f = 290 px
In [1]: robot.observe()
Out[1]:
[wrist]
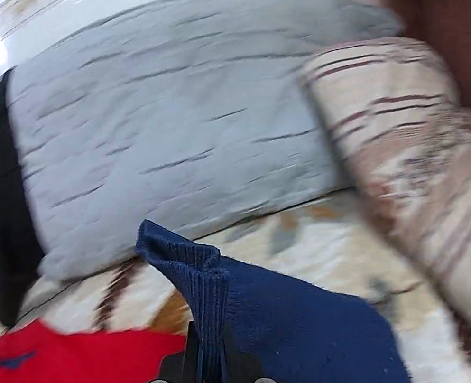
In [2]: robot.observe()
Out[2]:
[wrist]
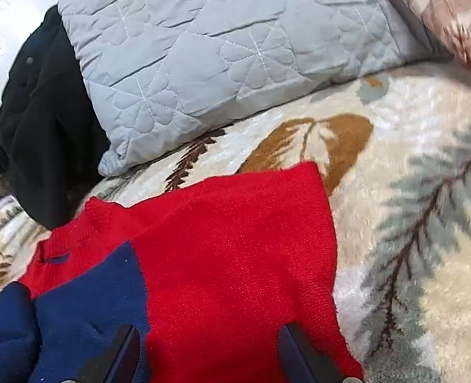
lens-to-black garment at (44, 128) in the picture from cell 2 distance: 333 mm
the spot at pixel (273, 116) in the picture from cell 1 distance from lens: 356 mm
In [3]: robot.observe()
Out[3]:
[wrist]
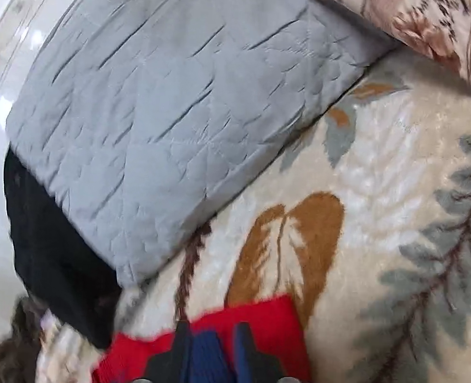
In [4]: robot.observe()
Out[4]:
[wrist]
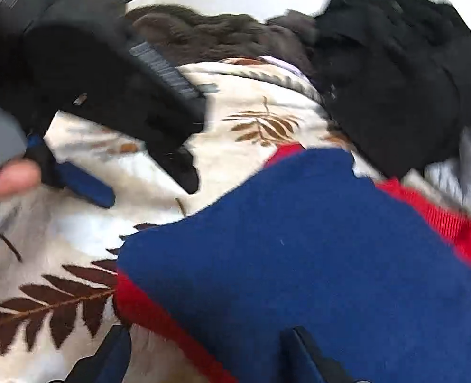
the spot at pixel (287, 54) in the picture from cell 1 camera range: 376 mm
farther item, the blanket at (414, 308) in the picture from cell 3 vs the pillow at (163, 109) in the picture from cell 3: The pillow
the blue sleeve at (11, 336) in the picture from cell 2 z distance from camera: 144 mm
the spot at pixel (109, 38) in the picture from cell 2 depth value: 323 mm
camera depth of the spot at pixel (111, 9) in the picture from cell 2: 318 mm
